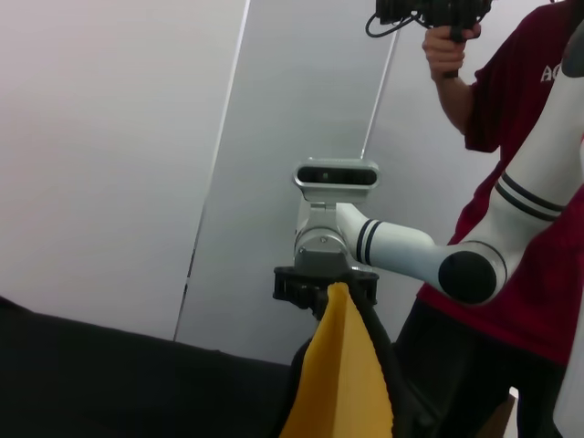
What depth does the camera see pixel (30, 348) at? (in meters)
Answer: roughly 0.781m
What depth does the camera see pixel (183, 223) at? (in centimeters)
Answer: roughly 87.7cm
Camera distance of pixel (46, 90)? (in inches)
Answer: roughly 32.2in
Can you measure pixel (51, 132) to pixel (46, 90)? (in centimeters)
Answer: roughly 6.0cm
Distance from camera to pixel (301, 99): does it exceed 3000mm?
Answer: no
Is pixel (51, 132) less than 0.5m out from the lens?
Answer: no
